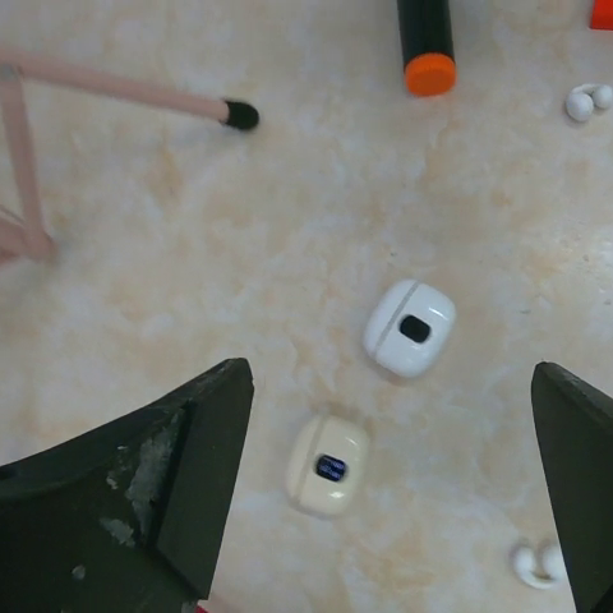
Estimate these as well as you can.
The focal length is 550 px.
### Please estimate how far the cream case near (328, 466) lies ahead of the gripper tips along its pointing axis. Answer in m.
About 0.047 m.

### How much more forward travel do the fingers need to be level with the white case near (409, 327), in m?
About 0.110 m.

